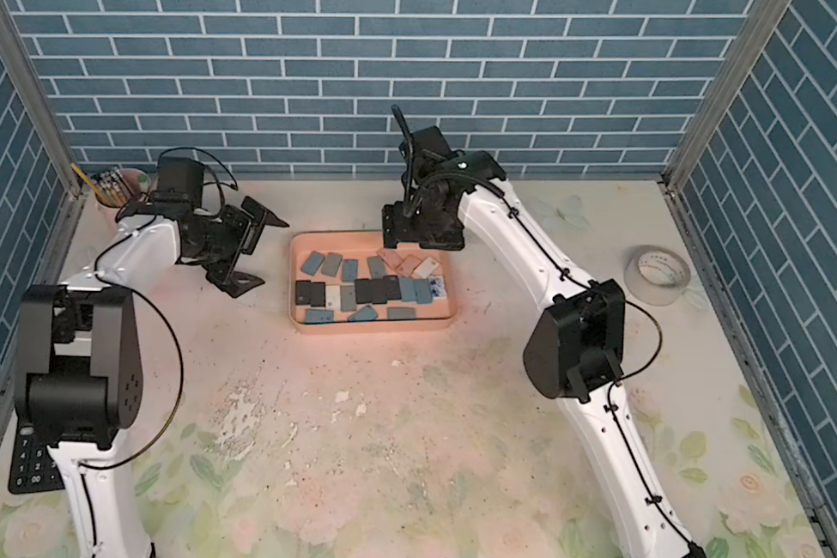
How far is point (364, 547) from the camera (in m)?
0.816
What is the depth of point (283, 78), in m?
1.102
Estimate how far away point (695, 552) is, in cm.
67.1
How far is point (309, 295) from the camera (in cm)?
104.9
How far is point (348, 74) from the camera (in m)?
1.090
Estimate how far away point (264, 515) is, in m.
0.839
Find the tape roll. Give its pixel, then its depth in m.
(656, 275), 1.100 m
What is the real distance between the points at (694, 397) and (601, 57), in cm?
56.3
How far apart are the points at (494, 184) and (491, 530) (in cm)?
45.6
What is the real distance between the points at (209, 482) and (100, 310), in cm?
42.8
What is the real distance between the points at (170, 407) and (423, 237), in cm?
45.2
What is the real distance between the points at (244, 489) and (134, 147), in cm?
68.3
